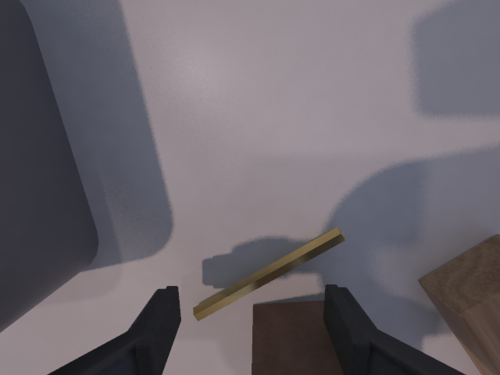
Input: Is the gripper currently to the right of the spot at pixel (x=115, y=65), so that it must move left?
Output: yes
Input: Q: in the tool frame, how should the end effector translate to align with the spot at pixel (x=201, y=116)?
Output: 0.02 metres to the left and 0.07 metres up
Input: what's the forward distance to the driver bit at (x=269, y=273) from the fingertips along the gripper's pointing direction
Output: ~0.01 metres
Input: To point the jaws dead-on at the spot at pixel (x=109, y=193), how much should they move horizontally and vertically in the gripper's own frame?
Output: 0.06 metres to the left and 0.04 metres up
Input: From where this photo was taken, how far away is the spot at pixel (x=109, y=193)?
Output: ~0.11 metres
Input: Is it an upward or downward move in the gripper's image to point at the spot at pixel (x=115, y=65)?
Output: up
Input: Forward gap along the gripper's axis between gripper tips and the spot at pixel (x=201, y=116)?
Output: ~0.02 metres
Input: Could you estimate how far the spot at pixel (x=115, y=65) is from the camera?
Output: ~0.10 metres
